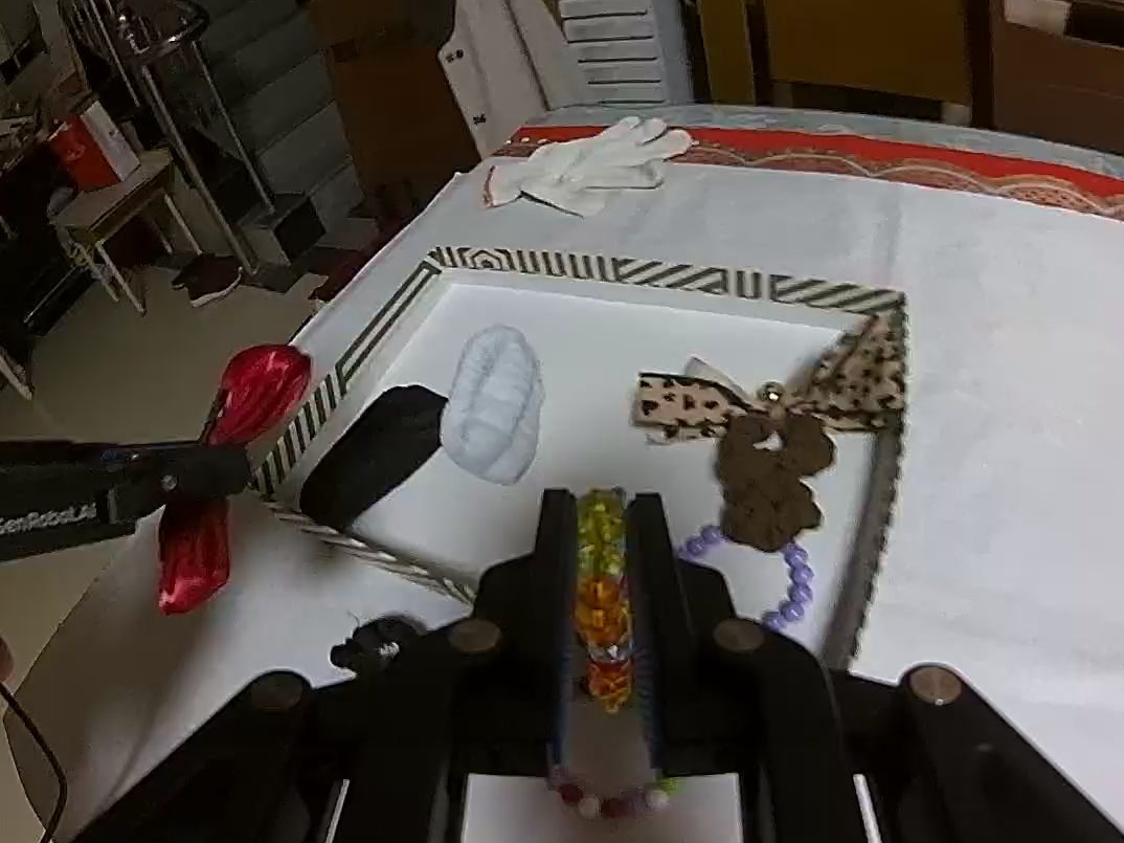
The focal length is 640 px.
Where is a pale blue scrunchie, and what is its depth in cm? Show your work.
Pixel: (489, 425)
Edges: (475, 474), (521, 334)
Apparent size = sqrt((521 - 475)**2 + (474 - 334)**2) = 147 px
Actual size ~ 8.1 cm
Distance = focal length * actual size / apparent size = 640 * 8.1 / 147 = 35.3 cm
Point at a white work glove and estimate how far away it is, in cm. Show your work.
Pixel: (569, 175)
Edges: (492, 206), (691, 138)
Apparent size = sqrt((691 - 492)**2 + (206 - 138)**2) = 210 px
Actual size ~ 19.2 cm
Distance = focal length * actual size / apparent size = 640 * 19.2 / 210 = 58.5 cm
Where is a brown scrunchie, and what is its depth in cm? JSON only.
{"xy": [767, 501], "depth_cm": 27.6}
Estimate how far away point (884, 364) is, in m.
0.28
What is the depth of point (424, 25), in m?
0.99
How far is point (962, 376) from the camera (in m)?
0.33
